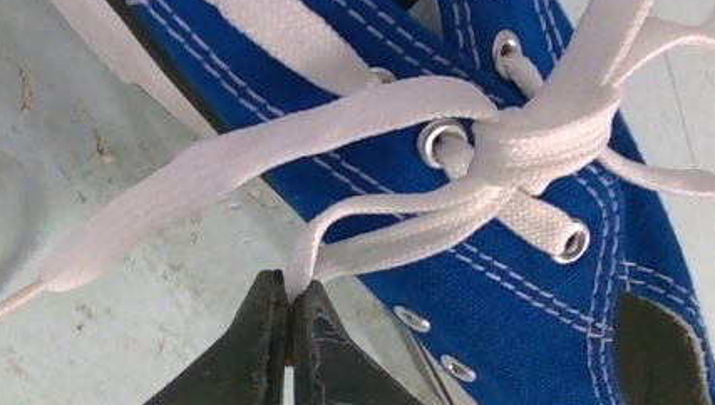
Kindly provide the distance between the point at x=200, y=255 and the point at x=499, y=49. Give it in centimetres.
approximately 8.3 centimetres

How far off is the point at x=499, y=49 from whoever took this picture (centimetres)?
approximately 13.9 centimetres

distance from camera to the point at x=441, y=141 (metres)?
approximately 0.129 metres

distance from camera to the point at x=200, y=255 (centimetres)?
approximately 17.0 centimetres

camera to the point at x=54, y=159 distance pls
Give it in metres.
approximately 0.150 metres

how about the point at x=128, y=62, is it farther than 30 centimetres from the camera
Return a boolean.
false

